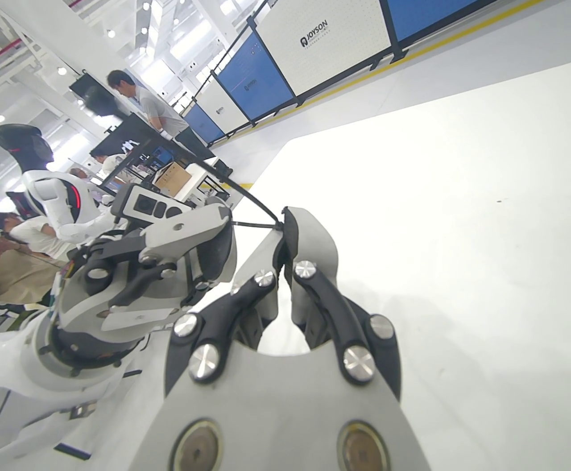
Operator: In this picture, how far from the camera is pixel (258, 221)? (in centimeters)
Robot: 48
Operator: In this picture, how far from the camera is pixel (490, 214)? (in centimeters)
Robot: 21
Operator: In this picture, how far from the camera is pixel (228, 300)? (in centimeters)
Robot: 8
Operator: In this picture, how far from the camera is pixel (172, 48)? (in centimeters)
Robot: 417
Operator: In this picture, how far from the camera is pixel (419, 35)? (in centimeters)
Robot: 173
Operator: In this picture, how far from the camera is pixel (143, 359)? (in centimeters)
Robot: 171
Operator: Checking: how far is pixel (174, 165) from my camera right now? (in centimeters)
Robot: 145
